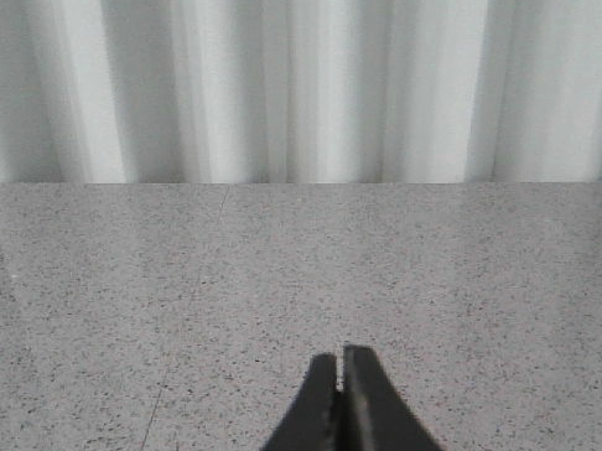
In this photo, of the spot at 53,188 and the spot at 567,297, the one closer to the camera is the spot at 567,297.
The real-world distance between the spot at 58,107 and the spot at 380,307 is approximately 44.7 cm.
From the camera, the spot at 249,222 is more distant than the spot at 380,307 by 14.1 cm.
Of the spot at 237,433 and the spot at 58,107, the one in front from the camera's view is the spot at 237,433.
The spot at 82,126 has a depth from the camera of 69.9 cm.
